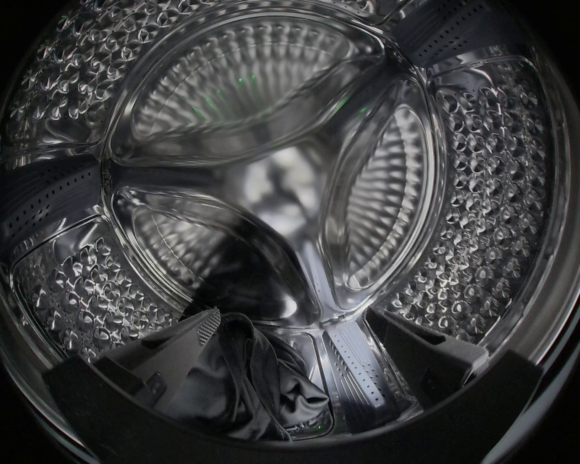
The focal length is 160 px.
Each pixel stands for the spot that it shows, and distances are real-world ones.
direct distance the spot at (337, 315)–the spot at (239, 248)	20.3 centimeters.
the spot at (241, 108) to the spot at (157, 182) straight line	12.5 centimeters.
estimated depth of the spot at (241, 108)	12.6 centimeters.
